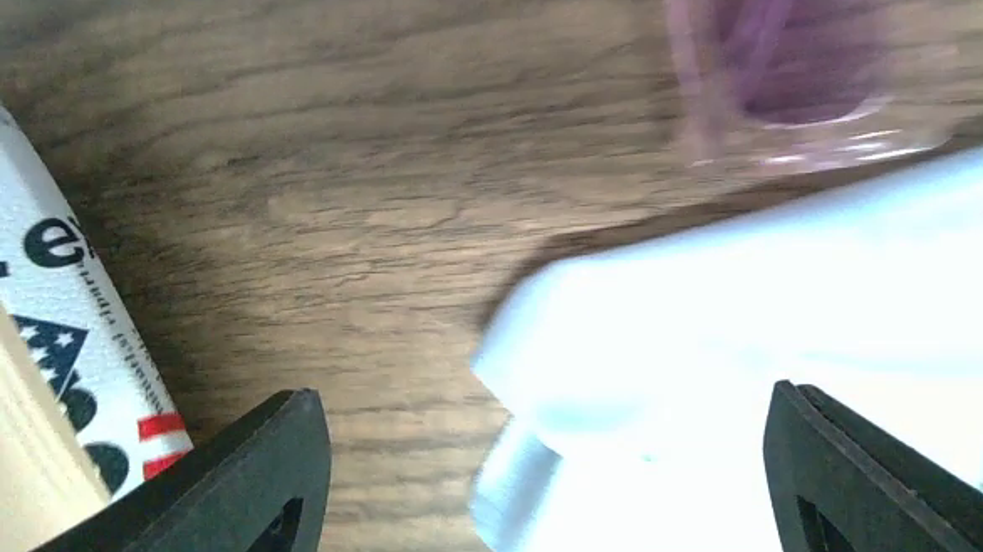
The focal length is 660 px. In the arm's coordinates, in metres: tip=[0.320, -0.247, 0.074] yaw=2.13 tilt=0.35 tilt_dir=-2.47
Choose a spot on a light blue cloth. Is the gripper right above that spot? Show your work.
Light blue cloth: at (634, 359)
Going straight down, the gripper lands at: (557, 306)
Error right in the image ≈ 0.018 m
Error up in the image ≈ -0.014 m
Image right, in the arm's axes = (cos(yaw), sin(yaw)) = (cos(2.13), sin(2.13)) = (-0.531, 0.848)
Image up, in the arm's axes = (-sin(yaw), cos(yaw)) = (-0.848, -0.531)
Move = error right × image right + error up × image up = 0.018 × (-0.531, 0.848) + (-0.014) × (-0.848, -0.531) = (0.002, 0.023) m
Goal = tip + move = (0.320, -0.247) + (0.002, 0.023) = (0.322, -0.224) m
Distance to move = √(0.002² + 0.023²) = 0.023 m
Lined up (within 0.02 m)? 0.023 ≥ 0.02, so no
